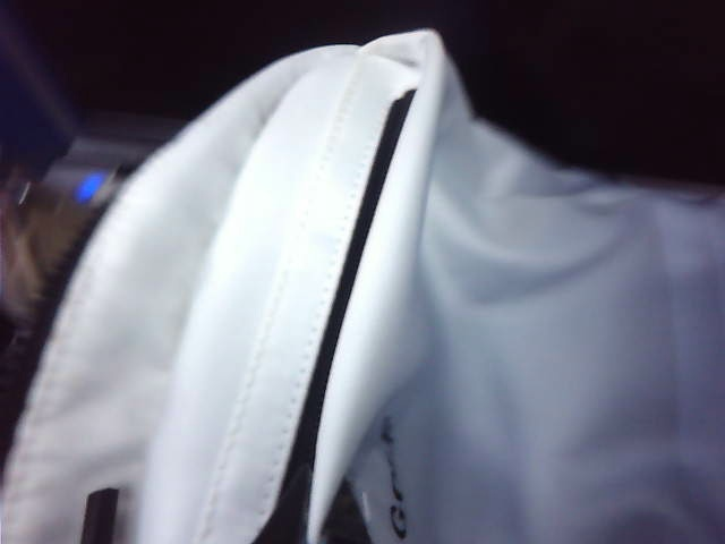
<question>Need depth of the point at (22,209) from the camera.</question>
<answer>373 millimetres</answer>
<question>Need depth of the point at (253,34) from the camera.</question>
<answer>272 millimetres</answer>
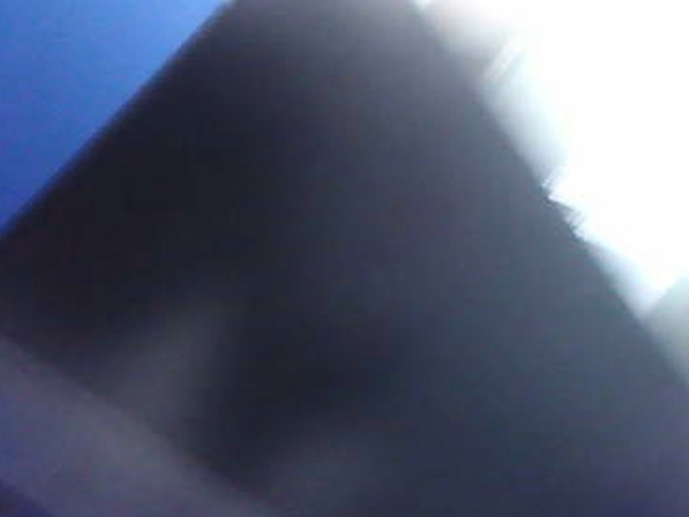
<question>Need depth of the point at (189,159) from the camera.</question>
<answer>497 millimetres</answer>
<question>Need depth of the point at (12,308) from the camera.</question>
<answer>480 millimetres</answer>
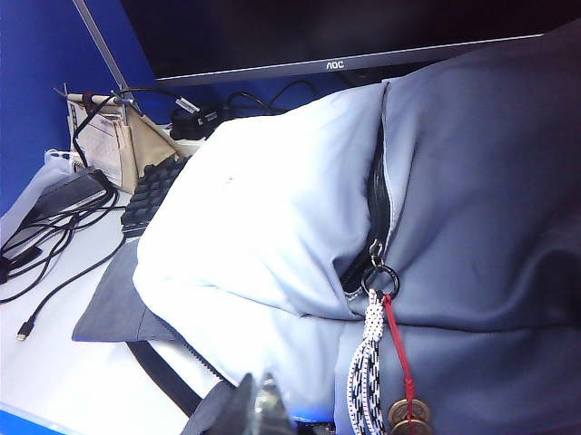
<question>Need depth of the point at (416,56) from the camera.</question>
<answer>488 millimetres</answer>
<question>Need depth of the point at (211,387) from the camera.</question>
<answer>344 millimetres</answer>
